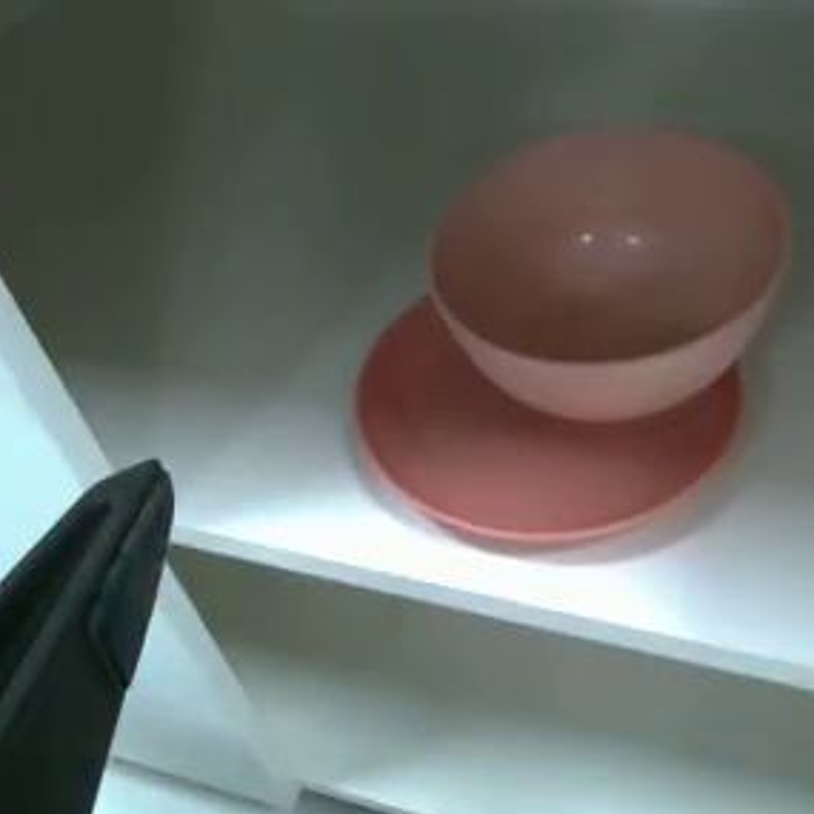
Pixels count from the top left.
Q1. Determine whether the bowl at pixel (606, 258) is wider than 0.23 m.
A1. No.

Q2. Could you tell me how far apart the bowl at pixel (606, 258) and the pink plate at pixel (512, 472) really are? Reply in plain English.
A2. Roughly 0.113 m in a straight line.

Q3. How far from the camera would you say the bowl at pixel (606, 258) is? Reply in plain English.
A3. The bowl at pixel (606, 258) sits about 0.421 m away.

